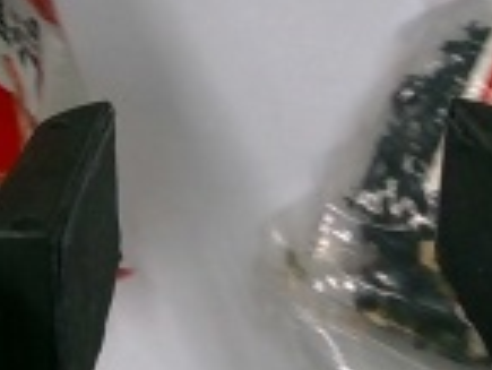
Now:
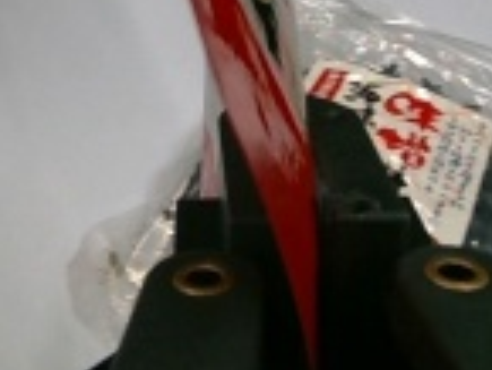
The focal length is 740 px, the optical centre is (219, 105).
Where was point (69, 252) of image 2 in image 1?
[231, 251]
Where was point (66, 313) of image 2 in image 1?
[236, 325]
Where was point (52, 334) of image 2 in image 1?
[222, 350]
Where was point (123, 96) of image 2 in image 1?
[272, 66]
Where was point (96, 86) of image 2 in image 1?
[239, 55]
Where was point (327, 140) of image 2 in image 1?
on the gripper
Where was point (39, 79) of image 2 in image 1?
[173, 50]
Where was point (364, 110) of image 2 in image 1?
out of view
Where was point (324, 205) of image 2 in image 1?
on the gripper
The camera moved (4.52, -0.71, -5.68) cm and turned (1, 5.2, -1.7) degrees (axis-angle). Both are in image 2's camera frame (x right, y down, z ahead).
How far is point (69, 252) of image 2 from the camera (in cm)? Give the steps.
In image 1: (231, 251)
Lens distortion: small
With the camera's turn undone = (231, 251) rotated by (-1, -5.2, 1.7) degrees = (159, 264)
Disparity in x = 159 − 69 = 90 px
Pixels from centre = 159 − 219 = -60 px
Depth = (focal length × move right − pixels from centre × move ahead) ÷ disparity = (740 × 4.52 − (-60) × (-5.68)) ÷ 90 = (3344.8 − 340.8) ÷ 90 = 3004 ÷ 90 = 33.4 cm
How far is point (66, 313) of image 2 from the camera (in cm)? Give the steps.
In image 1: (236, 325)
Lens distortion: small
With the camera's turn undone = (236, 325) rotated by (-1, -5.2, 1.7) degrees = (162, 339)
Disparity in x = 162 − 66 = 96 px
Pixels from centre = 162 − 219 = -57 px
Depth = (focal length × move right − pixels from centre × move ahead) ÷ disparity = (740 × 4.52 − (-57) × (-5.68)) ÷ 96 = (3344.8 − 323.76) ÷ 96 = 3021.04 ÷ 96 = 31.5 cm
